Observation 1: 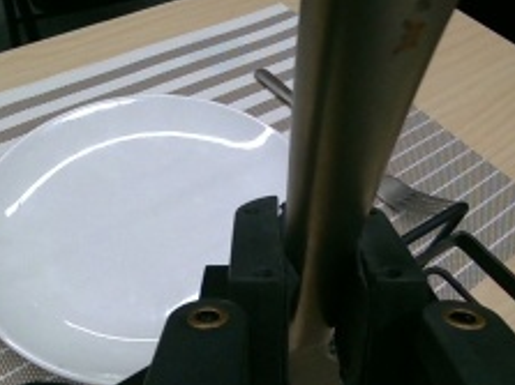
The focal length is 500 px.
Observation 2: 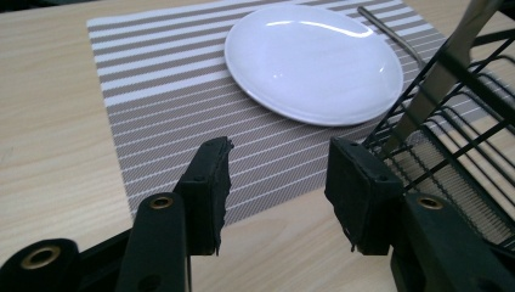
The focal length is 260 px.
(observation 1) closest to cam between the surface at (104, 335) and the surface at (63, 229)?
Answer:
The surface at (104, 335)
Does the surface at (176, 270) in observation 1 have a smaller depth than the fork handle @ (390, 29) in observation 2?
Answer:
Yes
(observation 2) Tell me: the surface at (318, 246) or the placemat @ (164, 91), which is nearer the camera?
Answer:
The surface at (318, 246)
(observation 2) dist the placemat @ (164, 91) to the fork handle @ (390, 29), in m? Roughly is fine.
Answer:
0.31m
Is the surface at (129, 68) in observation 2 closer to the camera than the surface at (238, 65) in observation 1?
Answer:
Yes
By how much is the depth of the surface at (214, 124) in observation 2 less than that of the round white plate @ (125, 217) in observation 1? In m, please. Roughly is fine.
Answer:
0.04m
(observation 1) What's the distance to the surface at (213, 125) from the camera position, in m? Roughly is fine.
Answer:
0.34m
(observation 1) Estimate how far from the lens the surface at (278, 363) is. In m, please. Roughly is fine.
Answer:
0.08m
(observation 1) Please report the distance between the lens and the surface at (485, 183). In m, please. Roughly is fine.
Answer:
0.34m
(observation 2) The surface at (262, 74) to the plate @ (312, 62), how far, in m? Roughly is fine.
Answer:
0.06m
